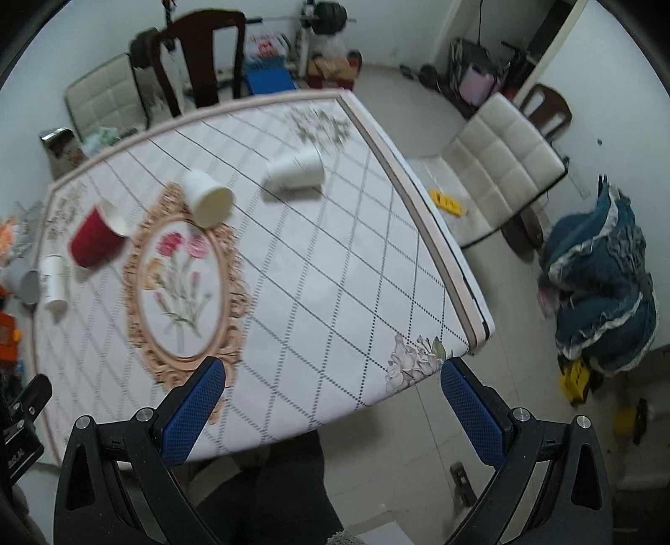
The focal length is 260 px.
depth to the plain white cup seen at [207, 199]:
0.33m
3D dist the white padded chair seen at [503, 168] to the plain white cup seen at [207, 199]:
0.94m
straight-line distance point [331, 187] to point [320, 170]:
0.06m
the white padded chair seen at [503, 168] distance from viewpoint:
0.72m
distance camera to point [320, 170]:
0.38m
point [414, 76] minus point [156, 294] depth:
1.71m
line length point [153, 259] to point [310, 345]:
0.29m
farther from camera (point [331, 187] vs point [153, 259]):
point [331, 187]
